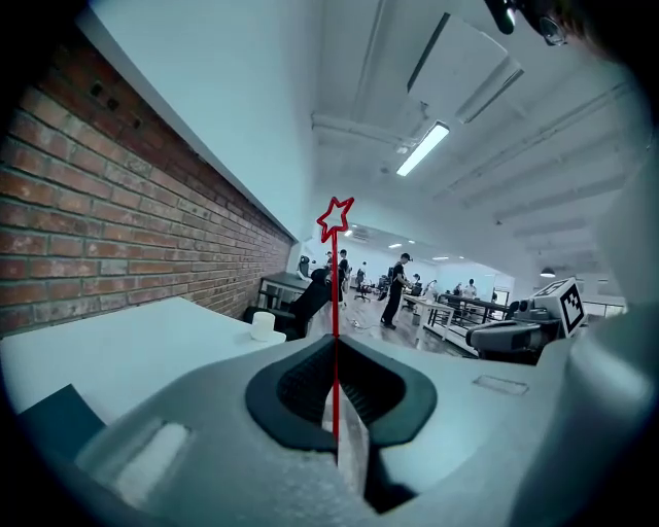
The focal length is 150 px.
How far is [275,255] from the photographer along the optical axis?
2.210 m

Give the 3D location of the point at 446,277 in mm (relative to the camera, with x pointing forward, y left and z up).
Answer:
(4351, -3723, -512)

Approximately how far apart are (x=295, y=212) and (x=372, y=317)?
3117mm

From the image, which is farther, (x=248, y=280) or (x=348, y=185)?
(x=348, y=185)

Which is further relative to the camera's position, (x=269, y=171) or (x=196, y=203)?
(x=269, y=171)

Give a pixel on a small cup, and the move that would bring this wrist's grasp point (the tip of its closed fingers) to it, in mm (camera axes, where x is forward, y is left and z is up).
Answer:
[265,325], offset (429, 257, -190)

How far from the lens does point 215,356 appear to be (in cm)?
35.5

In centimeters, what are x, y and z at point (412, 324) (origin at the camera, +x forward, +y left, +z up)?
(370.5, -216.3, -168.6)

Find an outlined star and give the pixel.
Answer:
(335, 218)

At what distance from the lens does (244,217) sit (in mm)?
1116

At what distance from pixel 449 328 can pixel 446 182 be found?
3.336m

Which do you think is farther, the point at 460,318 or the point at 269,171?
the point at 460,318

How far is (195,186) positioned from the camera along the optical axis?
561mm

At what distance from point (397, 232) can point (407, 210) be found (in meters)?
0.586

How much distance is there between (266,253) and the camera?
1.808 metres

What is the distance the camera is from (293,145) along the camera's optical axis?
1.310 m

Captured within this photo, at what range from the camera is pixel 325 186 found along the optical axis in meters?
3.257

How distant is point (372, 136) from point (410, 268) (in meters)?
3.834

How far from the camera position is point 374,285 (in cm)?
497.2
